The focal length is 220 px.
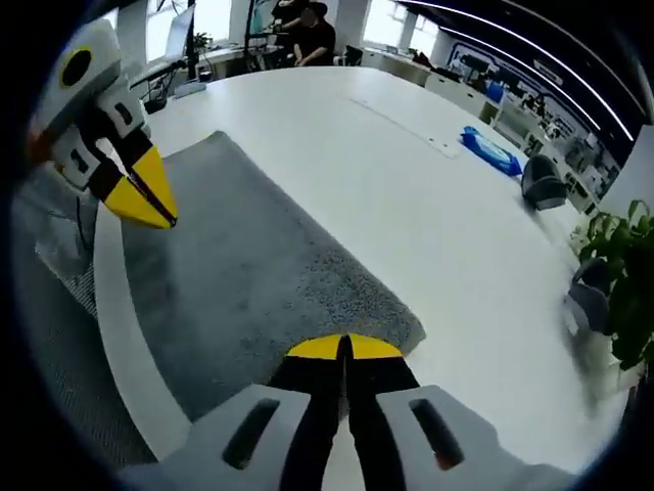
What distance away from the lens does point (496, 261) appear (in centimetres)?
21.5

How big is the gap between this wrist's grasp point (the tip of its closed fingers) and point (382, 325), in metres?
0.029

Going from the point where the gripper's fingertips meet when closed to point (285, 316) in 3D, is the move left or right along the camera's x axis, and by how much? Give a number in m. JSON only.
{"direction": "left", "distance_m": 0.049}

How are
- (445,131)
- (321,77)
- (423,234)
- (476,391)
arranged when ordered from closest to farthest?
(476,391) → (423,234) → (445,131) → (321,77)

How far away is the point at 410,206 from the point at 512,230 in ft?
0.630

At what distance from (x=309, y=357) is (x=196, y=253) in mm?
144

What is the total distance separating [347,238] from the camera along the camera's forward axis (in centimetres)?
20.0

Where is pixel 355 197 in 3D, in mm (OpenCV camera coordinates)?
(18, -45, 234)

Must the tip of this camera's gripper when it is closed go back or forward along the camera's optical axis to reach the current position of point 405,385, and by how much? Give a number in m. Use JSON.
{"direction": "back", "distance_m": 0.069}

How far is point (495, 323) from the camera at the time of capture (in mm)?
166

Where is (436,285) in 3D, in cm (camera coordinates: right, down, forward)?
(9.2, 4.4, 18.4)

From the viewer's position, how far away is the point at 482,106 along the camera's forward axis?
5.623ft

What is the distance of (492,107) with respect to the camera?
1.713 meters

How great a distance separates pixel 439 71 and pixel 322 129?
286.9 centimetres

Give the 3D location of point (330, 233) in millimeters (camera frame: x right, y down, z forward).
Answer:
(-8, -5, 201)

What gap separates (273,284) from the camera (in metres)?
0.158

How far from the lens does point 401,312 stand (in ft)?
0.499

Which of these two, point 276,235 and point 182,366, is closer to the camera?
point 182,366

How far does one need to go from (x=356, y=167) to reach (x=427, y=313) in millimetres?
195

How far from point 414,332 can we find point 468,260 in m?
0.118

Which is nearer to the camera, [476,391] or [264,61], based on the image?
[476,391]

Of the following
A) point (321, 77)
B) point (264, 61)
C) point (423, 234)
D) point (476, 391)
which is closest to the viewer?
point (476, 391)

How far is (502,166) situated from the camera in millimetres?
378

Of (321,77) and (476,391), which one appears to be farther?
(321,77)

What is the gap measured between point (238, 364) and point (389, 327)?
0.111 meters

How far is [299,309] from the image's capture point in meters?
0.149

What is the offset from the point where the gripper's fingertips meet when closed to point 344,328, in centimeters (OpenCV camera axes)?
(-0.7, 0.8, 1.5)
